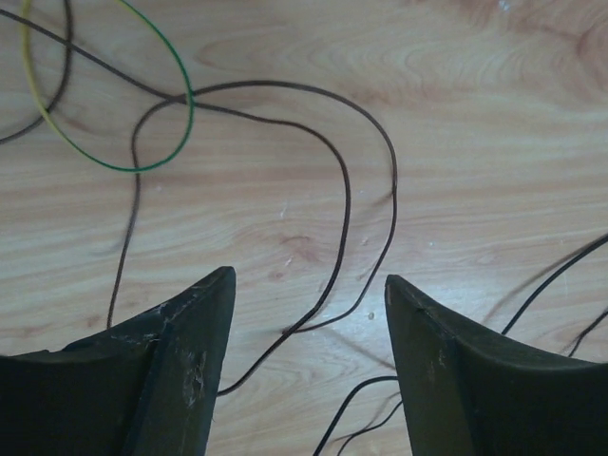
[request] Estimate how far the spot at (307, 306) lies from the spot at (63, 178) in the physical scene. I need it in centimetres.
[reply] 13.1 centimetres
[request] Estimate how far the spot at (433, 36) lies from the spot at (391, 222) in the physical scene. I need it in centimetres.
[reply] 8.6 centimetres
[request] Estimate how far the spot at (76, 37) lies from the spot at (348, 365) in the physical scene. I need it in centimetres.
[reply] 20.9 centimetres
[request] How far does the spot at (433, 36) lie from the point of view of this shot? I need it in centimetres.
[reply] Looks like 15.6 centimetres.
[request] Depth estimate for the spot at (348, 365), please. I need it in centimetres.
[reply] Approximately 22.5 centimetres.
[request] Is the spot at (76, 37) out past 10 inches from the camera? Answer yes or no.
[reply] No
